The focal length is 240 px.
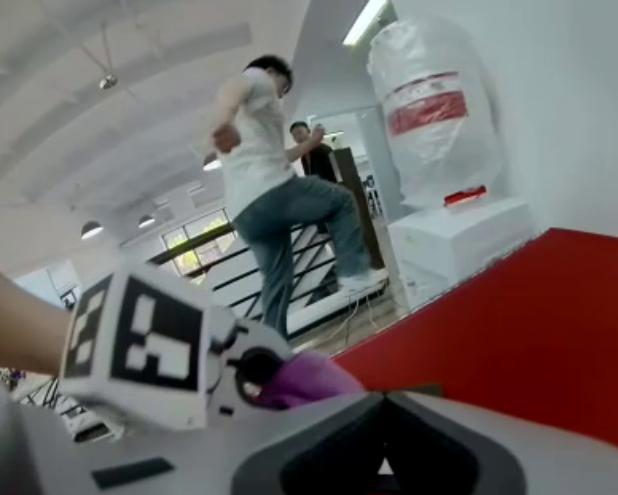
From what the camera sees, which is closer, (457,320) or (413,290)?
(457,320)

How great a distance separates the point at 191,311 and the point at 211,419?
0.07 meters

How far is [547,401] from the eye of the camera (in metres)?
0.12

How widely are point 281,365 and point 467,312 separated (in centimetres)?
28.3

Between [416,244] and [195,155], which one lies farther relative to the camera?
[195,155]

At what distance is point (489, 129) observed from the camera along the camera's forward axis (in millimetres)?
420

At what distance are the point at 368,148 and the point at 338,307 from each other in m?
3.82

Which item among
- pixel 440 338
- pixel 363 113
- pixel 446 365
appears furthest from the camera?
pixel 363 113

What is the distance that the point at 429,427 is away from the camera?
6.0cm

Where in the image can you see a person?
(266, 190)

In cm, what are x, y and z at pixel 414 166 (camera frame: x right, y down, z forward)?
(23.0, -19.0, 49.6)

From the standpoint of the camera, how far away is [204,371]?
0.419 feet

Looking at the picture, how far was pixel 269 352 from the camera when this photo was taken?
203mm

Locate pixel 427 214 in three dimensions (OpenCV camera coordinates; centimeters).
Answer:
(30.8, -9.5, 58.1)

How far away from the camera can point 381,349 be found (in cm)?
31.9

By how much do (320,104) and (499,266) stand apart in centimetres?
465.9

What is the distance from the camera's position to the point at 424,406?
7.1cm

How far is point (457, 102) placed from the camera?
39.9 cm
